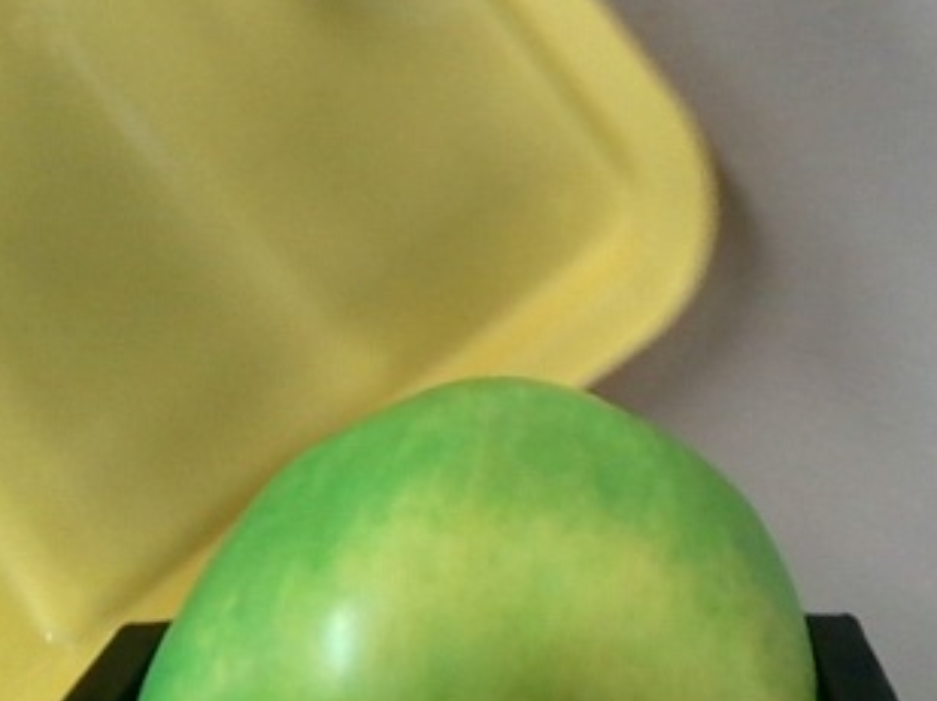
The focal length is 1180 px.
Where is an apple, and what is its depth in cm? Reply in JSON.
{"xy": [483, 681], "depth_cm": 11.5}
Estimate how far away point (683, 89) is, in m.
0.272
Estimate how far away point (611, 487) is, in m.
0.133
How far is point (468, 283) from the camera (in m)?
0.285
